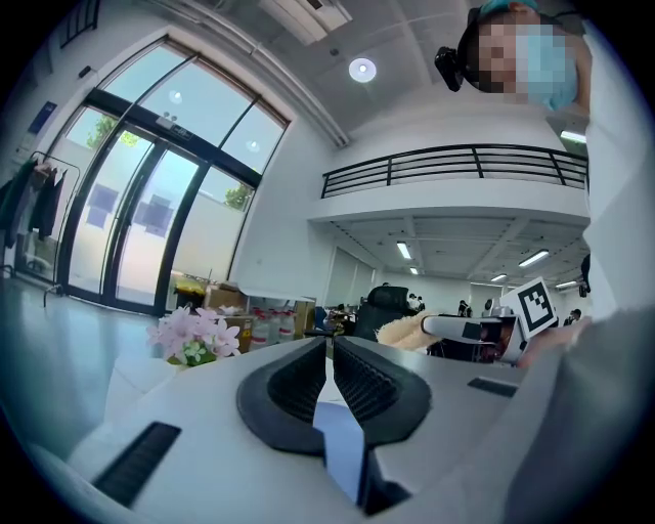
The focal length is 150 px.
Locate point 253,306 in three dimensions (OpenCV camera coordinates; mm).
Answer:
(-1049, 659, 2004)

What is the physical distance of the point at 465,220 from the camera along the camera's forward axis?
2.135 m

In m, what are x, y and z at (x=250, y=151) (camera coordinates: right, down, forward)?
(-1.419, -1.983, 2.310)

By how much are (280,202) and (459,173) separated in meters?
3.038

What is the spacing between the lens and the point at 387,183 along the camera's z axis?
2.401 meters

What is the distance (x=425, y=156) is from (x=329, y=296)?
3727 millimetres

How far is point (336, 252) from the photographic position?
402.9 cm

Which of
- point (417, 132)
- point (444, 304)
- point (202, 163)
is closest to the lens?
point (202, 163)

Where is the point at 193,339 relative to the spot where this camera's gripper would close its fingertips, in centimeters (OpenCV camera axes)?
(-25.5, 9.3, 10.2)

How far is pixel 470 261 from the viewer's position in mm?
3578

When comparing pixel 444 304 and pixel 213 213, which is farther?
pixel 444 304

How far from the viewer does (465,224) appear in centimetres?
227.9

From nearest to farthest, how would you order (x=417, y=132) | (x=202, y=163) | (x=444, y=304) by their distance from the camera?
(x=202, y=163)
(x=417, y=132)
(x=444, y=304)

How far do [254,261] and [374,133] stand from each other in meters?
3.876

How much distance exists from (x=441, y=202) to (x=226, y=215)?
125.05 inches

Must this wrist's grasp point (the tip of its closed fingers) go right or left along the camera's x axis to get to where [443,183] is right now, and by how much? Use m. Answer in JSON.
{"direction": "right", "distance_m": 1.600}

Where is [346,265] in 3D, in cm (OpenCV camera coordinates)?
(55.4, 16.7, 452.3)

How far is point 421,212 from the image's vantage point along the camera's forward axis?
198.6 cm

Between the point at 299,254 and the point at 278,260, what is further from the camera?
the point at 299,254

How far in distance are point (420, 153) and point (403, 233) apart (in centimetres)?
171.6

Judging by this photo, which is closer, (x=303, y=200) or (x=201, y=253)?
(x=201, y=253)

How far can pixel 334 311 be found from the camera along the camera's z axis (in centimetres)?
388.8

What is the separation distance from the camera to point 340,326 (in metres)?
4.007

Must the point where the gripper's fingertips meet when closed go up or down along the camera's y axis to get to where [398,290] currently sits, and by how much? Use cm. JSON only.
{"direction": "down", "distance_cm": 15.4}

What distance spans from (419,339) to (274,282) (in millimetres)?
2693

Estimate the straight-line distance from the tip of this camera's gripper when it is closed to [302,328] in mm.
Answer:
2536

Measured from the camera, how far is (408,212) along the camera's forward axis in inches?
82.21
